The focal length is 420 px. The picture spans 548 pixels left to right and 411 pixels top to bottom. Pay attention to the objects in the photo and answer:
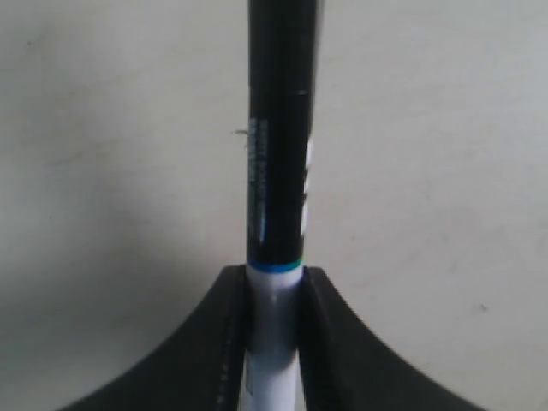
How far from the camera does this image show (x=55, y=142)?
12.7cm

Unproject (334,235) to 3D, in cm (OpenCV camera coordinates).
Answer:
(2.1, 1.6, 14.3)

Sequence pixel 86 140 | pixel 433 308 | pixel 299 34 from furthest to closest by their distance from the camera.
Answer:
1. pixel 433 308
2. pixel 86 140
3. pixel 299 34

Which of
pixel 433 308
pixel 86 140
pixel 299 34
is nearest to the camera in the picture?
pixel 299 34

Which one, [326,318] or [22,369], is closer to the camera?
[326,318]

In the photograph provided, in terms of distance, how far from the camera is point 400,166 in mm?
141

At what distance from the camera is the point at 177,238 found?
0.136 metres

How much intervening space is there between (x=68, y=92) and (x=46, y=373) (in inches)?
3.58

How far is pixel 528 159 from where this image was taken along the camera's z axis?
147 millimetres

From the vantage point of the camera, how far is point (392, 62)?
0.444 ft

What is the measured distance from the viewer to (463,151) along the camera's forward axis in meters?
0.143

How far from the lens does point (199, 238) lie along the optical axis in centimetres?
13.7

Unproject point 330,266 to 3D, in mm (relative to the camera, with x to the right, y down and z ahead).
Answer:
(20, 27, 144)

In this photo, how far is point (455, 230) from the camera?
0.484ft

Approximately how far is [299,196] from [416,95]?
2.70 inches

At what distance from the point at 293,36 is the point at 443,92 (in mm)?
78

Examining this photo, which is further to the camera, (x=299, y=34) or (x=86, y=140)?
(x=86, y=140)

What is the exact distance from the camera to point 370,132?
0.453 ft

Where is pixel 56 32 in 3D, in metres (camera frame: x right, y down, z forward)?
(-0.062, -0.044, 0.122)

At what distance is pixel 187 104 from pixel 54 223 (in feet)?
0.180

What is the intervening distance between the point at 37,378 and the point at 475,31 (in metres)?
0.181

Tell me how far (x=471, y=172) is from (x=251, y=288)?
9.0 centimetres

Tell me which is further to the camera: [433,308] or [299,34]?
[433,308]
